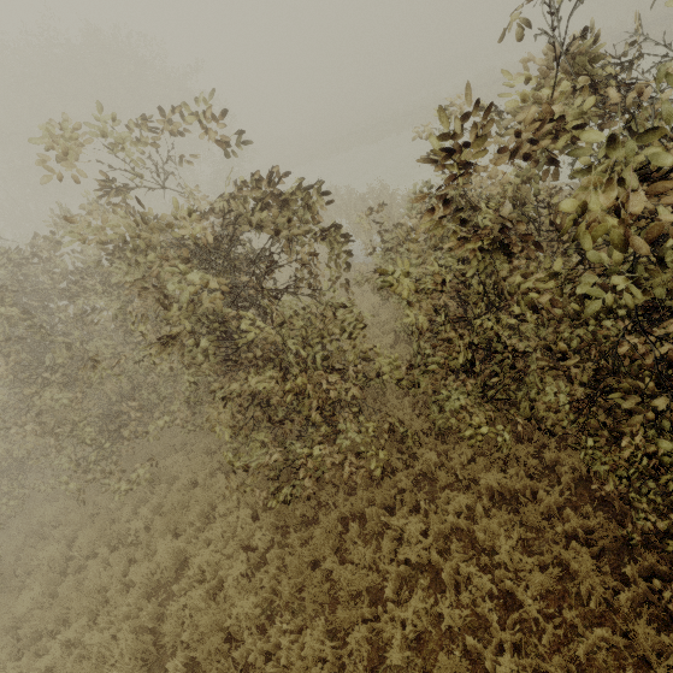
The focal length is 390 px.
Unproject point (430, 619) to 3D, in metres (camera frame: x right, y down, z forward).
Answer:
(1.40, 4.16, 5.87)

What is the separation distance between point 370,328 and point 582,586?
8.09 metres

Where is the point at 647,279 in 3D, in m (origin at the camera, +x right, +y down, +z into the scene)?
(3.54, -0.65, 4.23)

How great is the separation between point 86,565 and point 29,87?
2673 centimetres

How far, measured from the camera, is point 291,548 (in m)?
7.69

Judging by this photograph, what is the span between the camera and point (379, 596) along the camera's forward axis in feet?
21.0

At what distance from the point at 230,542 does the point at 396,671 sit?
3.85 m

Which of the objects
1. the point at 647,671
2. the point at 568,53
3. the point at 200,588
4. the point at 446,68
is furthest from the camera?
the point at 446,68

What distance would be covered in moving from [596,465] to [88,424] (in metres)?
9.89

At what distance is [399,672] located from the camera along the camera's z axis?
5.57m

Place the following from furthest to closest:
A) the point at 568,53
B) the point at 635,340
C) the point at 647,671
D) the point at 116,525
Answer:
the point at 116,525
the point at 647,671
the point at 568,53
the point at 635,340

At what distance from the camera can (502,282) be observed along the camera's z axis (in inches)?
144

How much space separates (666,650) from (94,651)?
29.8 ft

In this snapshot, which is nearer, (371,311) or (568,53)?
(568,53)

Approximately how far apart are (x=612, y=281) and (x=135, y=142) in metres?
5.35

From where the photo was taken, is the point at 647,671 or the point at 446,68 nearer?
the point at 647,671

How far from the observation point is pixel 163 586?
8253 millimetres

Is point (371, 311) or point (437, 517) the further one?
point (371, 311)

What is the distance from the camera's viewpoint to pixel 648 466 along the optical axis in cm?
373

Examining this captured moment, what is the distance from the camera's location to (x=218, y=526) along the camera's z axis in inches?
330

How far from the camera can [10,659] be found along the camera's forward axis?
27.1ft

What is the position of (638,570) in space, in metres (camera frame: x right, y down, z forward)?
(4.01, 3.08, 5.12)
